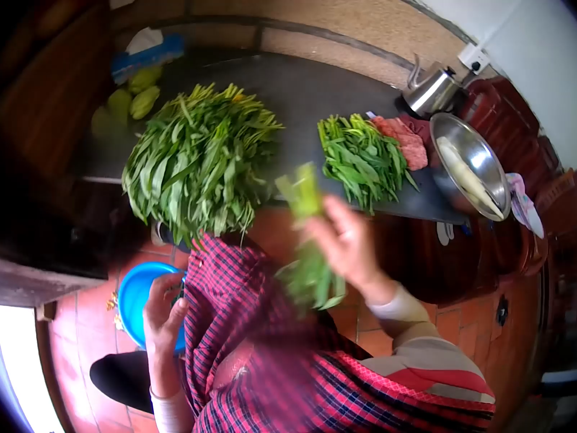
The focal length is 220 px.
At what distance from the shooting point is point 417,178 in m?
0.513

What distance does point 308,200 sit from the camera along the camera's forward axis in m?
0.251

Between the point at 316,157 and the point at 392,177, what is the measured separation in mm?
185

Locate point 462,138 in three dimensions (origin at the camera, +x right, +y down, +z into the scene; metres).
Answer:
(0.515, -0.235, 0.481)

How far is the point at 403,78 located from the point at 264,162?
0.598m

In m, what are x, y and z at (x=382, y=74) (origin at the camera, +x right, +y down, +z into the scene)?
(0.321, -0.495, 0.608)

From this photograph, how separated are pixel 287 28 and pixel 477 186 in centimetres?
68.2

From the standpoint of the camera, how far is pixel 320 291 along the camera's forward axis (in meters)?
0.291

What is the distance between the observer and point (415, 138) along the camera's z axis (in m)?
0.511

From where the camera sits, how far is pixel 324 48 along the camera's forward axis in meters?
0.538

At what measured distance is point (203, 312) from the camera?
46.9 cm

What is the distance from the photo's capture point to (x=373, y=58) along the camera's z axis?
0.555m

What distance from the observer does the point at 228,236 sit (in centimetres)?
49.8

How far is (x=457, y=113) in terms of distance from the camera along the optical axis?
1.792ft

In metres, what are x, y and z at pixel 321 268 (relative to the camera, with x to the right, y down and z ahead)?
(0.042, 0.067, 0.280)

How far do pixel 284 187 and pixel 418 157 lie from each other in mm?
430

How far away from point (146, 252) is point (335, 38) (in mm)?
1043

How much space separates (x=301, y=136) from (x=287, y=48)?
1.171 ft
